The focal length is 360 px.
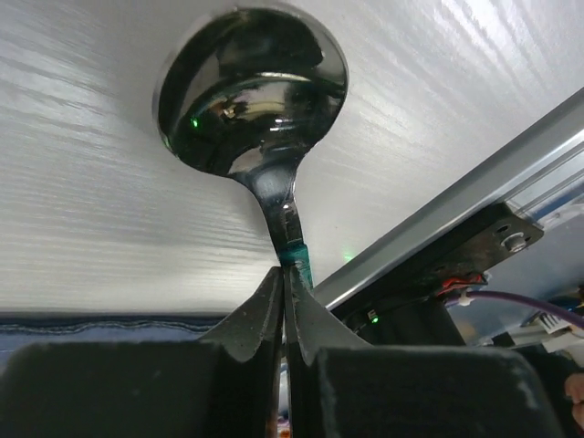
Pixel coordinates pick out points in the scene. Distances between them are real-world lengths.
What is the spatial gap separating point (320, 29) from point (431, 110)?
0.172ft

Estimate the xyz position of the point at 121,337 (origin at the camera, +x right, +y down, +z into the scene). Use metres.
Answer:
(-0.079, 0.053, 0.164)

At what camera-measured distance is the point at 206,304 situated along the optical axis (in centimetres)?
17.9

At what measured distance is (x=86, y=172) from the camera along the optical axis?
0.091 metres

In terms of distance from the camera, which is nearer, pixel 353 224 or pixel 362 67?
pixel 362 67

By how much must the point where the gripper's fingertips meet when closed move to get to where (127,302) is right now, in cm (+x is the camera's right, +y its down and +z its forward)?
(-6.7, 1.4, 0.3)

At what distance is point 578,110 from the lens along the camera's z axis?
144 millimetres

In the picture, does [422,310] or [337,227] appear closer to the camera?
[337,227]

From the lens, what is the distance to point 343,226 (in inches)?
6.17

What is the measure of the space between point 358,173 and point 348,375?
0.338ft

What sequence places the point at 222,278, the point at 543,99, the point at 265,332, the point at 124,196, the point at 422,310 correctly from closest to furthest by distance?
the point at 265,332
the point at 124,196
the point at 543,99
the point at 222,278
the point at 422,310

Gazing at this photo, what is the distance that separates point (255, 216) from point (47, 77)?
75 mm

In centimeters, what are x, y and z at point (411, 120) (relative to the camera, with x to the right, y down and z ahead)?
(3.8, -3.2, 11.4)

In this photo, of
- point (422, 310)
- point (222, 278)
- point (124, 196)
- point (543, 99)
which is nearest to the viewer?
point (124, 196)

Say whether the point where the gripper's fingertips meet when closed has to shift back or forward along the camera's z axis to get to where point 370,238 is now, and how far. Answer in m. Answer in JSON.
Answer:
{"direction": "forward", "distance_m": 0.026}

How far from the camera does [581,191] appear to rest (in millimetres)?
194

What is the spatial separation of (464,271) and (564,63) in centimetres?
15.1

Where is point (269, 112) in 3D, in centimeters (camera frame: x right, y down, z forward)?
(-0.5, -2.6, 8.6)

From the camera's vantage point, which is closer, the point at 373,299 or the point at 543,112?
the point at 543,112

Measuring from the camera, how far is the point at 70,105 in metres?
0.076

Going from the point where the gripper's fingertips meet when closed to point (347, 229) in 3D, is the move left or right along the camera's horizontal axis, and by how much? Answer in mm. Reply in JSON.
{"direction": "right", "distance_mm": 28}

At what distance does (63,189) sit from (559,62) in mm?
153

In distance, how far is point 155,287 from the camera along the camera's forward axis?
14.9 centimetres

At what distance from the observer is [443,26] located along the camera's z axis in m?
0.089

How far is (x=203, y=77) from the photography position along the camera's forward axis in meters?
0.076

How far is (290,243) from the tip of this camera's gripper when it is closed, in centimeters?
1.7
